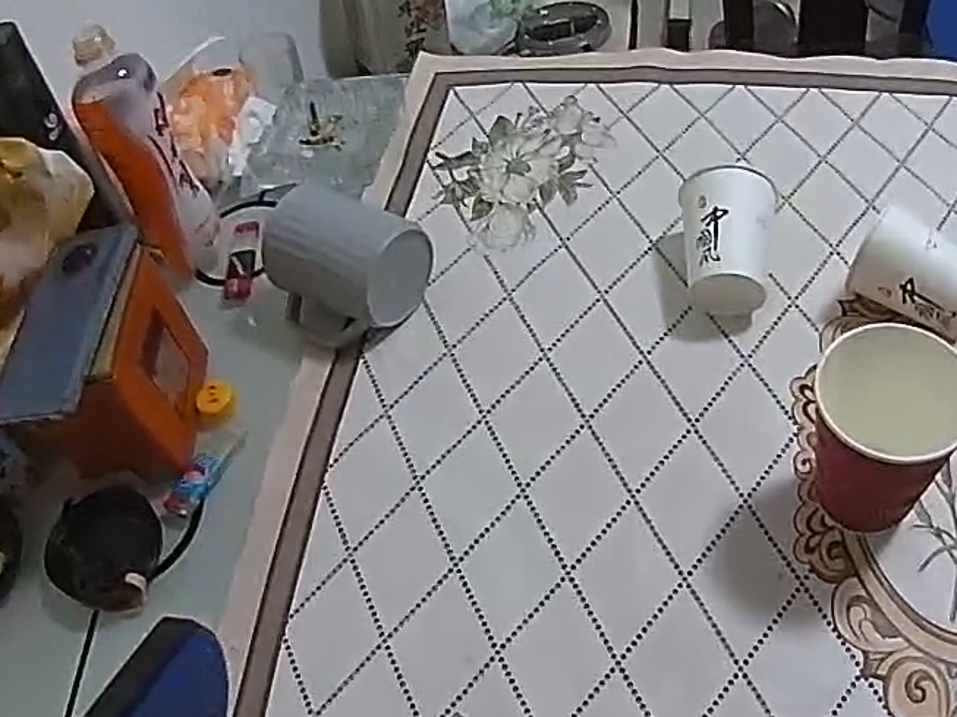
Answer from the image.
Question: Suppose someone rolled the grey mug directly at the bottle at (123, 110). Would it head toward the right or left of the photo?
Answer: Left.

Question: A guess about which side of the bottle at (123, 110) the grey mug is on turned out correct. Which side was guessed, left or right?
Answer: Right.

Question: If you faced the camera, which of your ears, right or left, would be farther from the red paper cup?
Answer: Right.

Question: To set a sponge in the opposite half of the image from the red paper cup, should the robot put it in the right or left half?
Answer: Left.

